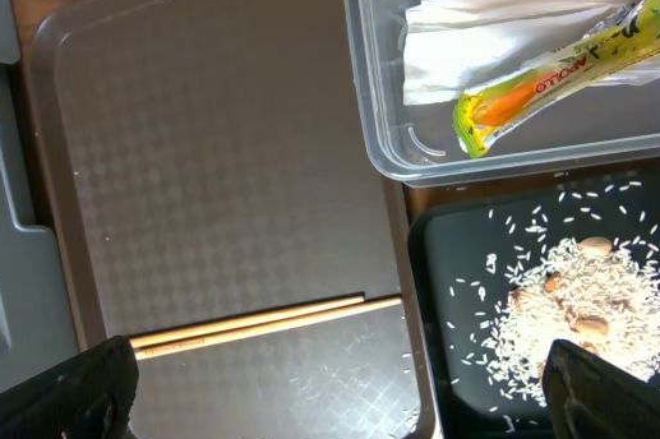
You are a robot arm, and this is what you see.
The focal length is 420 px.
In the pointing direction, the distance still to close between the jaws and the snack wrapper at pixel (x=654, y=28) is 18.0 cm.
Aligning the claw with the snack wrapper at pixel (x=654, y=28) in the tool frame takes 17.5 cm right and 7.5 cm up.
